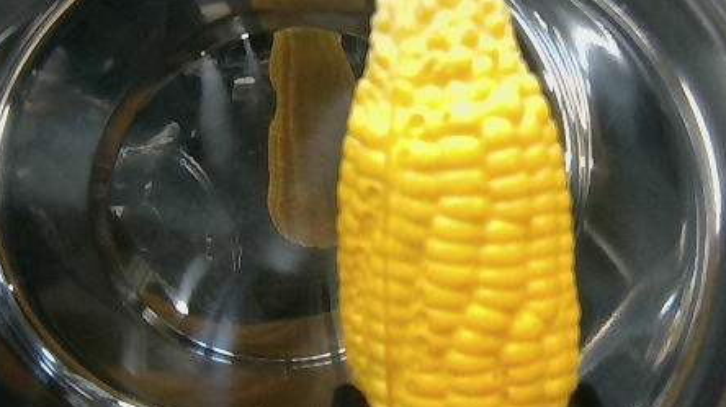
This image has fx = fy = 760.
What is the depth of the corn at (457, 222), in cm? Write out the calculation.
Real span ≈ 4.2 cm
Endpoints: (339, 227), (571, 219)
Apparent span = sqrt((571 - 339)^2 + (227 - 219)^2) = 232 px
Distance = focal length * real span / apparent span = 760 * 4.2 / 232 = 13.8 cm
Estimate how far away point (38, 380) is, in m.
0.24
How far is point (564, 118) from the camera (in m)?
0.24
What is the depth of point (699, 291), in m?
0.21
